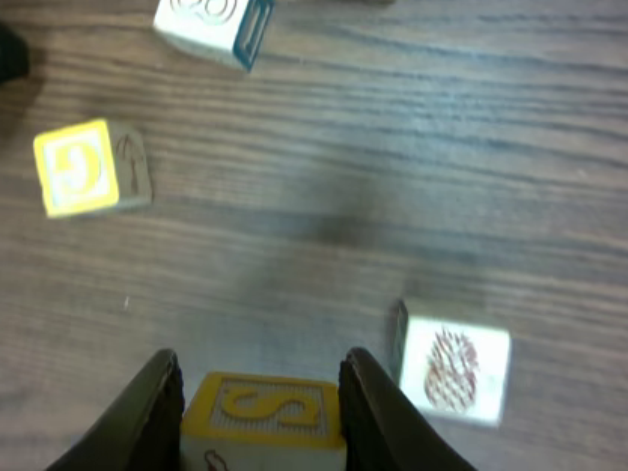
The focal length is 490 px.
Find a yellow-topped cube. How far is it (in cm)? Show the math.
Location: (91, 155)
Edge pixels: (39, 177), (144, 158)
Size in pixels = sqrt((144 - 39)^2 + (177 - 158)^2) = 107 px
Actual size: about 3.9 cm
Depth = focal length * actual size / size in pixels = 490 * 3.9 / 107 = 17.9 cm
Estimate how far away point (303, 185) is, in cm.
18.8
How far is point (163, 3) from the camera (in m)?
0.166
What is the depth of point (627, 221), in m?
0.166
